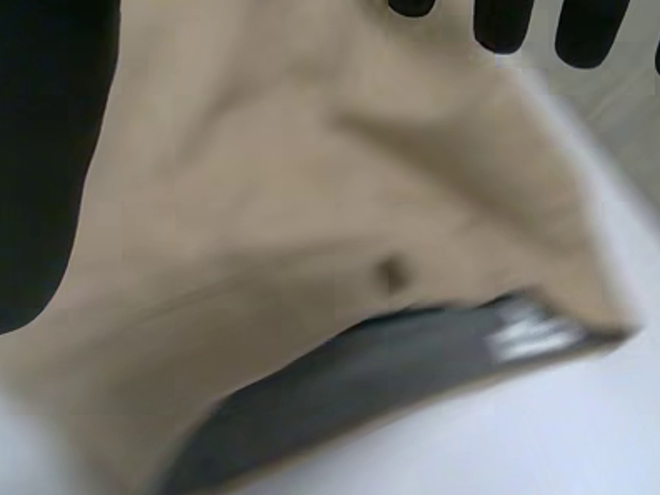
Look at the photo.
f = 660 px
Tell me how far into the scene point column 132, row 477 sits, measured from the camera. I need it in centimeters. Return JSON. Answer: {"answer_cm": 20.9}
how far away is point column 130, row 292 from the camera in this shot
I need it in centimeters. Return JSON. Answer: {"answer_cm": 25.1}
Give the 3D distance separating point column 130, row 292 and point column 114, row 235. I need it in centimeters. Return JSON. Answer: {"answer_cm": 2.7}
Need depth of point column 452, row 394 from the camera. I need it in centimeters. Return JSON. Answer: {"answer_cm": 30.5}
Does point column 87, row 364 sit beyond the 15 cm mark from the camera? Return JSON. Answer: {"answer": true}
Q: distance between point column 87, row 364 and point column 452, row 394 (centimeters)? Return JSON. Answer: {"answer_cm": 16.3}
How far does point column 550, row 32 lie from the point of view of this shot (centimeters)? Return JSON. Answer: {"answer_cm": 69.5}
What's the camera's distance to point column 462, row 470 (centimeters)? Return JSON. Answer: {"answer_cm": 28.0}
